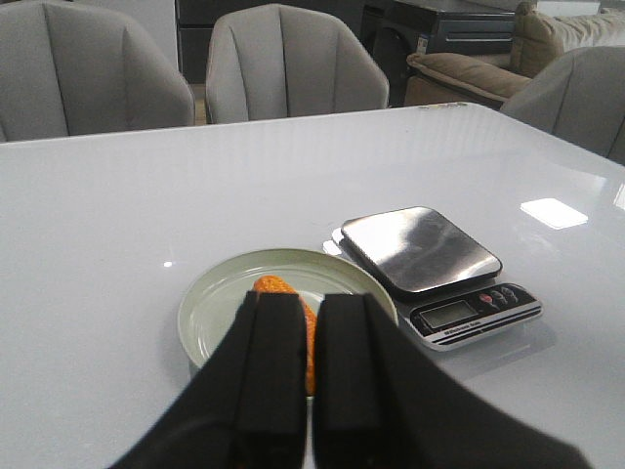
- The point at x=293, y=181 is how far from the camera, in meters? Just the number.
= 0.728
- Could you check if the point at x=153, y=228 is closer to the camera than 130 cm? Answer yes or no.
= yes
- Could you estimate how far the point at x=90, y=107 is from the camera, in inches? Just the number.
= 41.5
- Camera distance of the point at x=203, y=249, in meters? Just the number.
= 0.556
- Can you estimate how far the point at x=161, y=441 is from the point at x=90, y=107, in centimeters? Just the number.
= 112.4
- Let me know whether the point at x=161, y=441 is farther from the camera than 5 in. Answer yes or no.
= no
